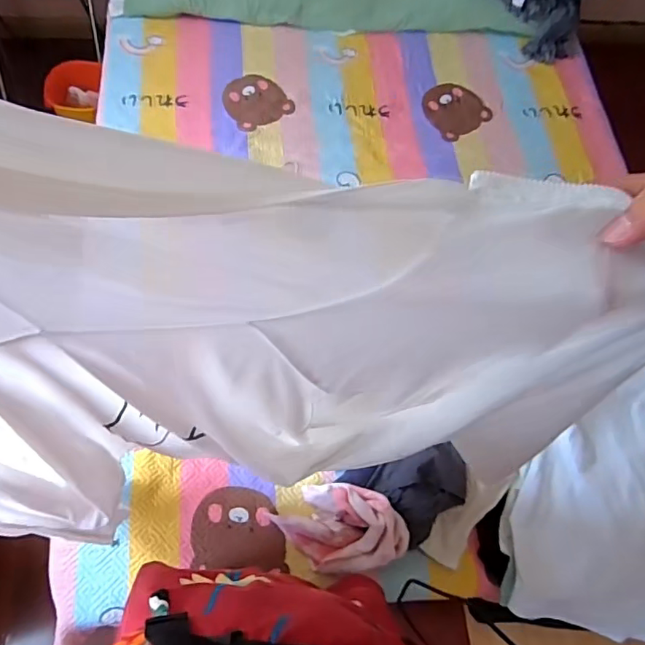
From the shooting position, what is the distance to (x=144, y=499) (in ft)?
3.124

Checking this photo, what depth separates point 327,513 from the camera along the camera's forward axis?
3.148 feet

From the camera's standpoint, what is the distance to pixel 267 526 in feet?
3.219

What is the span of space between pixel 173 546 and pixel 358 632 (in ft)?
2.040

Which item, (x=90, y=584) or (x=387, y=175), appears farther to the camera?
(x=387, y=175)

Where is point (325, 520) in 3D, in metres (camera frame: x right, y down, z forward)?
(0.001, 0.375, 0.954)

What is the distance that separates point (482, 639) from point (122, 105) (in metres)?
1.676

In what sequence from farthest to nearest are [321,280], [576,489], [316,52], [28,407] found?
1. [316,52]
2. [576,489]
3. [28,407]
4. [321,280]

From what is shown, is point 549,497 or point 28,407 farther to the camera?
point 549,497

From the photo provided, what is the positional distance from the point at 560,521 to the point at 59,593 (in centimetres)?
93.8

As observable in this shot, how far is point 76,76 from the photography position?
1736 millimetres

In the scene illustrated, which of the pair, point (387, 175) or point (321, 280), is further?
point (387, 175)

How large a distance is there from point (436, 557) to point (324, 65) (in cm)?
132.9

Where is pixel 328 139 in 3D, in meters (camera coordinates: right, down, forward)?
(0.008, -0.484, 1.379)

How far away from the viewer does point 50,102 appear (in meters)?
1.588

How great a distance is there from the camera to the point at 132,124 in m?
1.350

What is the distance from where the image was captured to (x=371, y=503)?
94.0cm

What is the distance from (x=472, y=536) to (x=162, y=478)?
2.063 ft

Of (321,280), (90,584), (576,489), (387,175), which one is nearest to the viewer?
(321,280)

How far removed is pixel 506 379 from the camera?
1.449ft

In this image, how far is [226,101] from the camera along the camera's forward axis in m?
1.397

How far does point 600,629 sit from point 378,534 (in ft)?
1.537

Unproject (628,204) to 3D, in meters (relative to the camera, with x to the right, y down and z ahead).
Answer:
(0.175, -0.068, 0.313)
